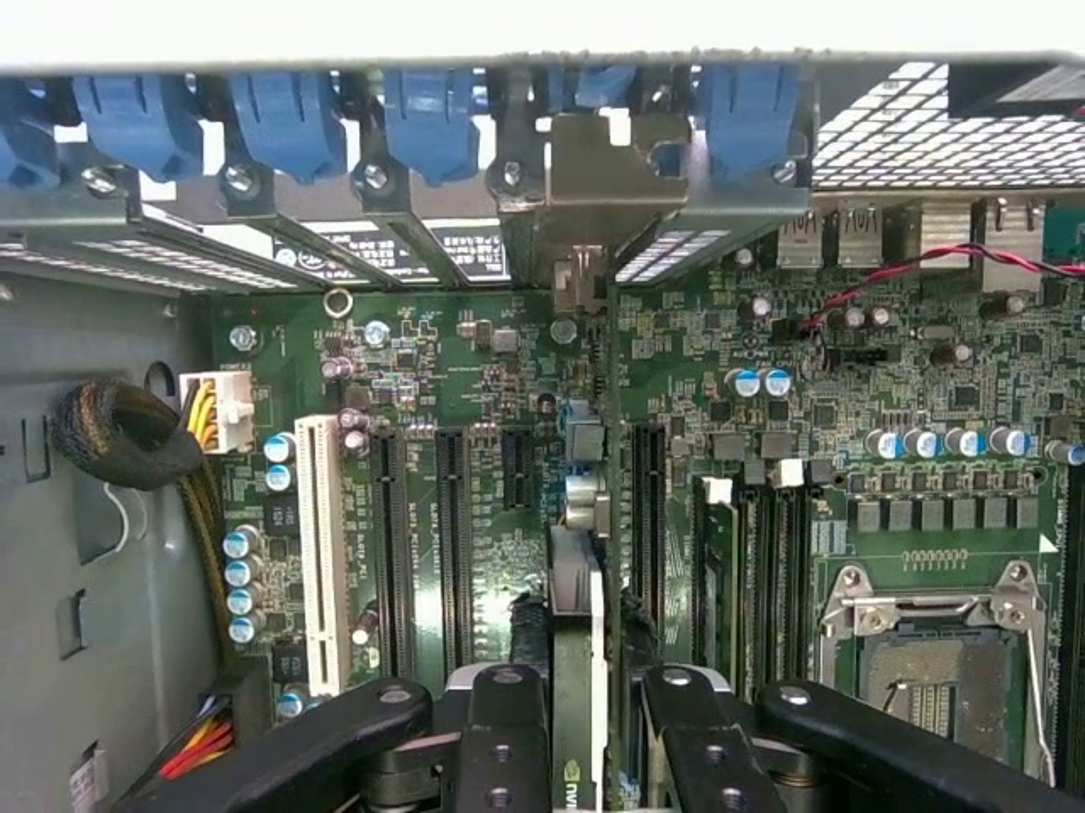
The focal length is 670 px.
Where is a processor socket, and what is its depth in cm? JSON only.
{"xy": [923, 651], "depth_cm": 21.8}
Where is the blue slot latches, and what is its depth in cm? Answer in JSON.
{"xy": [290, 119], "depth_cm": 8.5}
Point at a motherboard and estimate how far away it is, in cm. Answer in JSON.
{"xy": [424, 363], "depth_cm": 20.9}
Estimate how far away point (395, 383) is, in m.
0.209
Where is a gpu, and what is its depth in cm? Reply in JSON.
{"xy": [577, 619], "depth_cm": 13.5}
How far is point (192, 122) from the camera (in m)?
0.091
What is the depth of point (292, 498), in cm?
20.8
